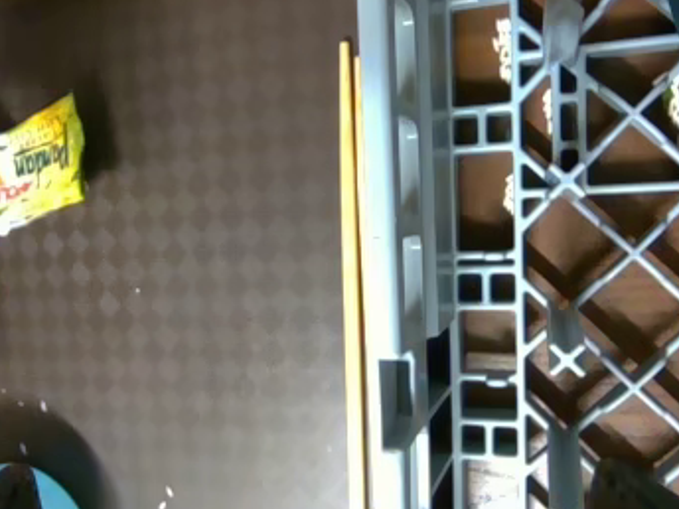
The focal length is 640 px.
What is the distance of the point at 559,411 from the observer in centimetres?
28.1

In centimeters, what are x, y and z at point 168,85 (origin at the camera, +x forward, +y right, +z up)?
(32.8, -8.7, 8.6)

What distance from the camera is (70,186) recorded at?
0.337m

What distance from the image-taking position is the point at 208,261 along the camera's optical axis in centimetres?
32.8

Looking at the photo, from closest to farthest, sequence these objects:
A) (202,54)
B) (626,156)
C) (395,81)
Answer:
1. (395,81)
2. (626,156)
3. (202,54)

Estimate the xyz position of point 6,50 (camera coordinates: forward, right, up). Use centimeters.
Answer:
(35.7, -18.7, 11.5)

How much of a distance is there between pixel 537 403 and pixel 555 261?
6.3 centimetres

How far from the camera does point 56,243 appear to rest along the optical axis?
1.172ft

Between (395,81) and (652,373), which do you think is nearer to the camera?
(395,81)

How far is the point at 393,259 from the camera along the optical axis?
20.1 cm

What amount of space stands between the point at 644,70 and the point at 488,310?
11.4 cm

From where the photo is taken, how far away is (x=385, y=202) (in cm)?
20.0

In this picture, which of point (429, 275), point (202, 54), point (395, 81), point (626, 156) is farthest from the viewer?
point (202, 54)

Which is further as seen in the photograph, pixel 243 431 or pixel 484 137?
pixel 243 431

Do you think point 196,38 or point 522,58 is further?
point 196,38

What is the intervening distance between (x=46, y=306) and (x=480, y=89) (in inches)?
10.39

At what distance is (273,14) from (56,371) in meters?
0.233

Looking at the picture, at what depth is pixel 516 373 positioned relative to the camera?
274mm

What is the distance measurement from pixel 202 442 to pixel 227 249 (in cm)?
10.6

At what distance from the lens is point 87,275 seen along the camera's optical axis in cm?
35.2

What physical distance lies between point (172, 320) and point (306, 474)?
0.107 meters

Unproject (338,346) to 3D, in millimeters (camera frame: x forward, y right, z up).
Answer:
(309, -1, -45)

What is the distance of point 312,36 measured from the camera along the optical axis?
30.3cm
